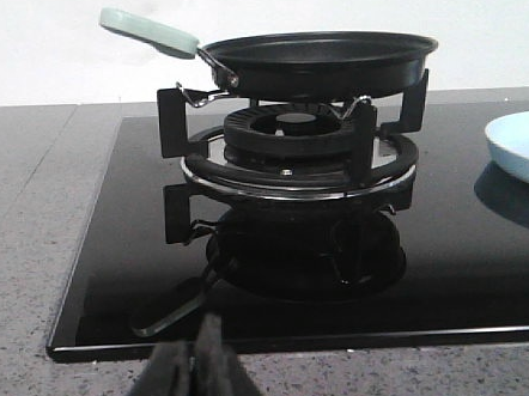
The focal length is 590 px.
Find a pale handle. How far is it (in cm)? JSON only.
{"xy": [149, 28], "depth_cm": 35.8}
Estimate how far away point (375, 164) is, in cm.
42.0
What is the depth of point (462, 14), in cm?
67.8
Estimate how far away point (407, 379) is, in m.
0.229
